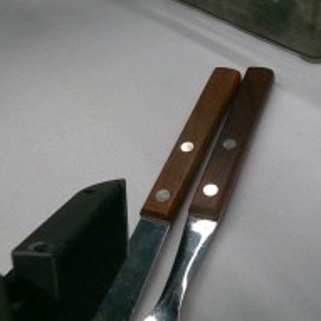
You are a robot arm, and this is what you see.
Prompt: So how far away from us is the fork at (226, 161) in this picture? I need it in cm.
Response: 15.5 centimetres

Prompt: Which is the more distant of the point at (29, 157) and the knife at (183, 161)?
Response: The point at (29, 157)

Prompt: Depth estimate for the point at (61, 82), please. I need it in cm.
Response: 23.2 centimetres

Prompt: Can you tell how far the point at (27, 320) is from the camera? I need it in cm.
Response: 6.7 centimetres

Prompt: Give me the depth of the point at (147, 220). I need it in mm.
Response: 149 millimetres

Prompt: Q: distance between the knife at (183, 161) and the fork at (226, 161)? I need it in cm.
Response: 1.9 centimetres

